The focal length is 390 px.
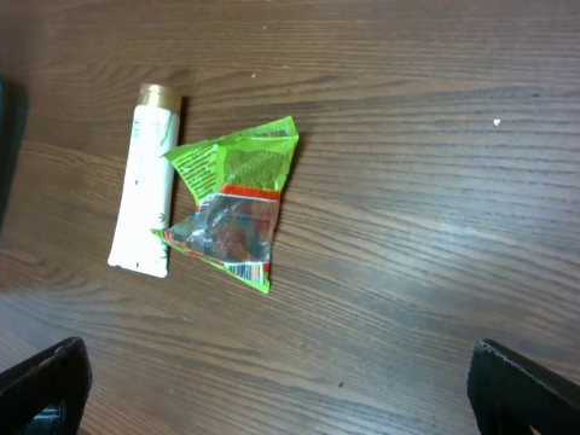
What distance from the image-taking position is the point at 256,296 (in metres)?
0.401

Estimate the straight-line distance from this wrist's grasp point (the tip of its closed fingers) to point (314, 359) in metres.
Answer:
0.294

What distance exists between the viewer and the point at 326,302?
370 millimetres

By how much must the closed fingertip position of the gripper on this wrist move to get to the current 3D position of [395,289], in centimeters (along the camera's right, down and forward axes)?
(9.6, 2.8, 25.1)

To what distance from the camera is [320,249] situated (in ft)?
1.235

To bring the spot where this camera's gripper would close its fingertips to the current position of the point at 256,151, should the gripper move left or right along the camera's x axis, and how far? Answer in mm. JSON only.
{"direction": "left", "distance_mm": 28}

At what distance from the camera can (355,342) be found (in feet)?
1.168

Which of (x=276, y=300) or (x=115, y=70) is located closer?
(x=276, y=300)

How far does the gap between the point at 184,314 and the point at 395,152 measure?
28.4 centimetres

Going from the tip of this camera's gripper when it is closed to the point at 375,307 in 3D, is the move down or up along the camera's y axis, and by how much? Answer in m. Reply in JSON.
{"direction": "down", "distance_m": 0.046}

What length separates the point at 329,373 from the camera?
1.193 ft

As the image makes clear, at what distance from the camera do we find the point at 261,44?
0.422 m

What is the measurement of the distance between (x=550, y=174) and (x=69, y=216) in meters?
0.553

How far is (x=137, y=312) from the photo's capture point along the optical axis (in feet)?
1.525

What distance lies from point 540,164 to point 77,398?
33.8cm

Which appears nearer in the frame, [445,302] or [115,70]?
[445,302]

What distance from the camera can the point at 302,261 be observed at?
38.3 cm

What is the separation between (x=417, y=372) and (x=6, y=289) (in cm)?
59.0

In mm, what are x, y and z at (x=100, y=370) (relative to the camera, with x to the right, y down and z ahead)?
(-238, 192, 483)

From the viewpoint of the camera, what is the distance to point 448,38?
1.127 feet

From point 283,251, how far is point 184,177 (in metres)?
0.129

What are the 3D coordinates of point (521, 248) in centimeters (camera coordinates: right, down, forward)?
(18.0, 2.4, 30.9)

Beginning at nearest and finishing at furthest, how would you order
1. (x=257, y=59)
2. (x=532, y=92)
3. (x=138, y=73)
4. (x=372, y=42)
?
1. (x=532, y=92)
2. (x=372, y=42)
3. (x=257, y=59)
4. (x=138, y=73)

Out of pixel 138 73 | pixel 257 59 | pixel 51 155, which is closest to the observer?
pixel 257 59

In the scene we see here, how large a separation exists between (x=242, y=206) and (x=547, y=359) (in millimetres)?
274

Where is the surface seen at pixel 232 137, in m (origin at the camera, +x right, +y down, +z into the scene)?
(-0.053, -0.074, 0.360)
